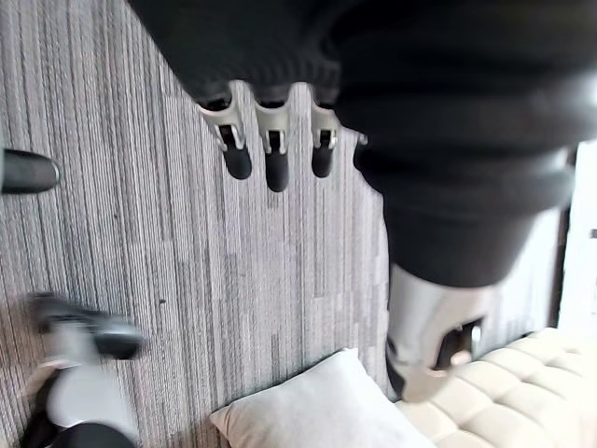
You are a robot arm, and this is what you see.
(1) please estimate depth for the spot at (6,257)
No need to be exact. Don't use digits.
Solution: Forty-four centimetres.
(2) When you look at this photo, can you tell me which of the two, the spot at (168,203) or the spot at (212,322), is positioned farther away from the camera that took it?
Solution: The spot at (212,322).
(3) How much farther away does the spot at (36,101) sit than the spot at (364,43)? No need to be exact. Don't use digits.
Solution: Thirty-nine centimetres.
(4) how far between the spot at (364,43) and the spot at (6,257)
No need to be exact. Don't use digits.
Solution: Sixty-three centimetres.
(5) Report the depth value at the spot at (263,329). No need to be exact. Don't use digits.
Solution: Seventy-three centimetres.
